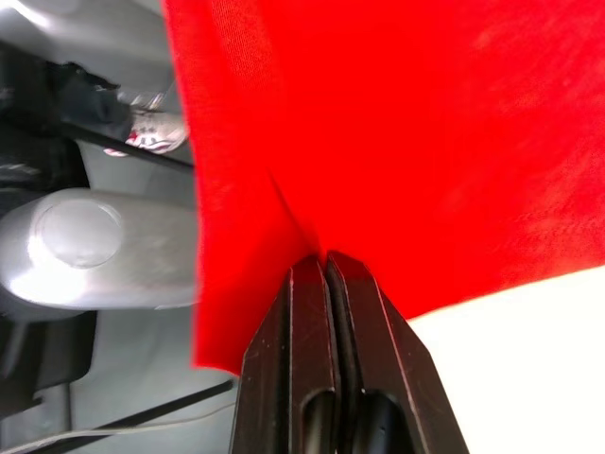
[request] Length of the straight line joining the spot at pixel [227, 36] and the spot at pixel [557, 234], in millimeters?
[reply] 105
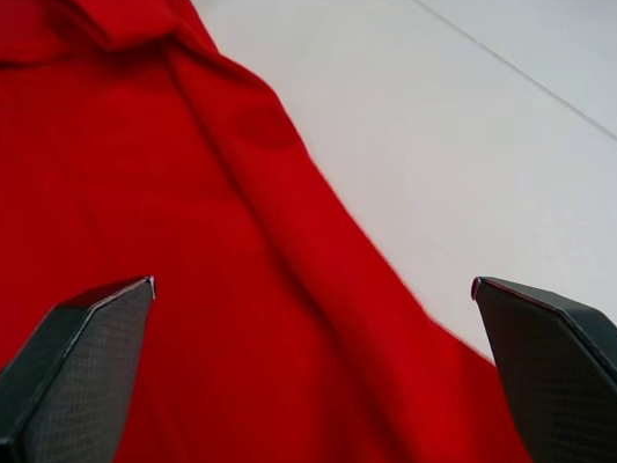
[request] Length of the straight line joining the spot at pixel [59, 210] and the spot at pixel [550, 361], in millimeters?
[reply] 196
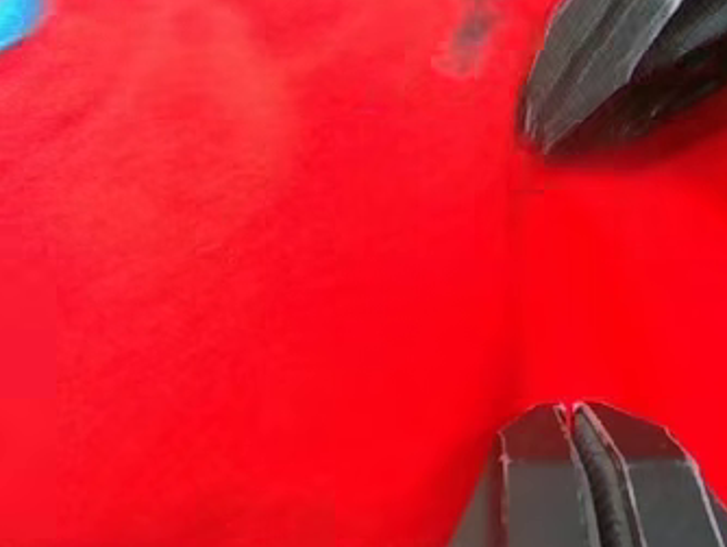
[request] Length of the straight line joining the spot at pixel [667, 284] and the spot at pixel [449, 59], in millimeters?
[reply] 52
